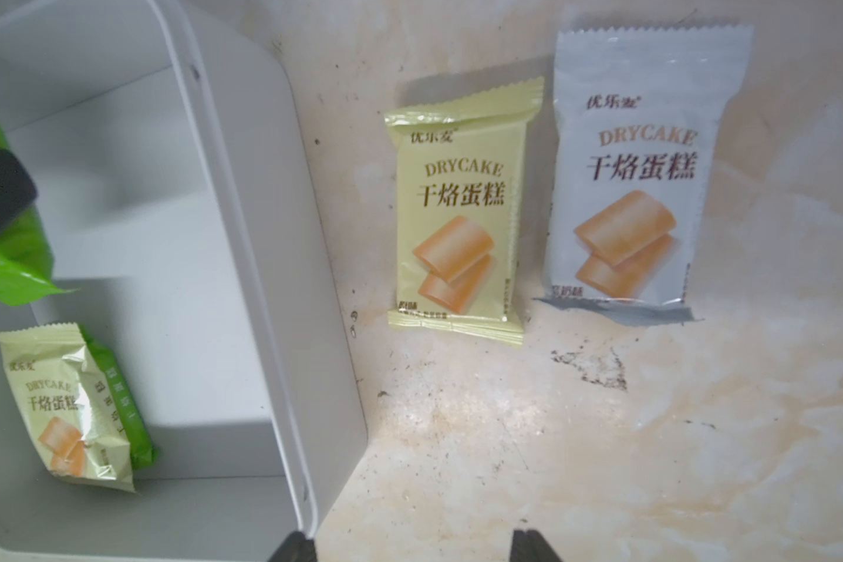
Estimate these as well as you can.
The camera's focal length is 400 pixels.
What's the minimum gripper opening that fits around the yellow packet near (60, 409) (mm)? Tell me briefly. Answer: The yellow packet near (60, 409) is approximately 45 millimetres in width.
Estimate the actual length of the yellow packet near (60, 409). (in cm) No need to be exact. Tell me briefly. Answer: The length of the yellow packet near (60, 409) is about 8 centimetres.
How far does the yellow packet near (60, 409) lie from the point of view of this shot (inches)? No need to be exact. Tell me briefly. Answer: Looking through the camera, the yellow packet near (60, 409) is about 7 inches away.
